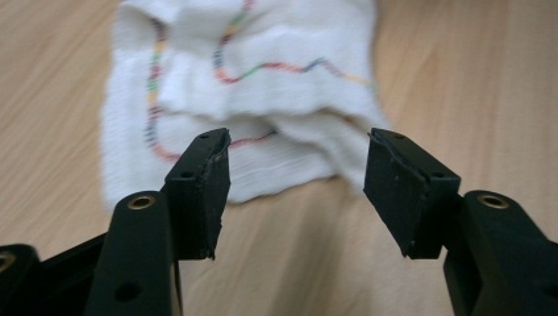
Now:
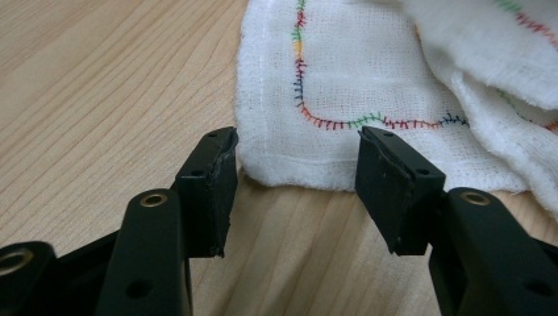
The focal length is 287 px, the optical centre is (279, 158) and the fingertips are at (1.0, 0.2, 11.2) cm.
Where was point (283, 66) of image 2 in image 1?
[138, 116]
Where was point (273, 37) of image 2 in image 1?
[130, 92]
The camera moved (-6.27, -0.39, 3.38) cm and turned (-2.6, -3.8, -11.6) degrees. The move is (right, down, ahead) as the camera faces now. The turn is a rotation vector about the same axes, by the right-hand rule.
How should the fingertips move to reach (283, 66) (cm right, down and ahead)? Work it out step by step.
Match in image 1: (138, 116)
Lens distortion: small
Corrected for the turn = (138, 116) rotated by (2.6, 3.8, 11.6) degrees = (172, 79)
Disparity in x = 172 - 283 = -111 px
Pixels from centre = 172 - 279 = -107 px
Depth = (focal length · move right - pixels from centre · move ahead) / disparity = (287 · (-6.27) - (-107) · 3.38) / (-111) = (-1799.49 - (-361.66)) / (-111) = -1437.83 / (-111) = 13.0 cm
Right of the camera = (x - centre x) · depth / focal length = (283 - 279) · 13.0 / 287 = 0.2 cm
Down from the camera = (y - centre y) · depth / focal length = (66 - 158) · 13.0 / 287 = -4.2 cm
From the fingertips = (right, down, depth) - fingertips = (0.2, -4.2, 13.0) - (1.0, 0.2, 11.2) = (-0.8, -4.4, 1.8) cm
If I closed now, would that point be between the fingertips? no
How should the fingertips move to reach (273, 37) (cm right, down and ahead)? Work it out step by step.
Match in image 1: (130, 92)
Lens distortion: small
Corrected for the turn = (130, 92) rotated by (2.6, 3.8, 11.6) degrees = (169, 54)
Disparity in x = 169 - 273 = -104 px
Pixels from centre = 169 - 279 = -110 px
Depth = (focal length · move right - pixels from centre · move ahead) / disparity = (287 · (-6.27) - (-110) · 3.38) / (-104) = (-1799.49 - (-371.8)) / (-104) = -1427.69 / (-104) = 13.7 cm
Right of the camera = (x - centre x) · depth / focal length = (273 - 279) · 13.7 / 287 = -0.3 cm
Down from the camera = (y - centre y) · depth / focal length = (37 - 158) · 13.7 / 287 = -5.8 cm
From the fingertips = (right, down, depth) - fingertips = (-0.3, -5.8, 13.7) - (1.0, 0.2, 11.2) = (-1.3, -6.0, 2.5) cm
If I closed now, would that point be between the fingertips? no
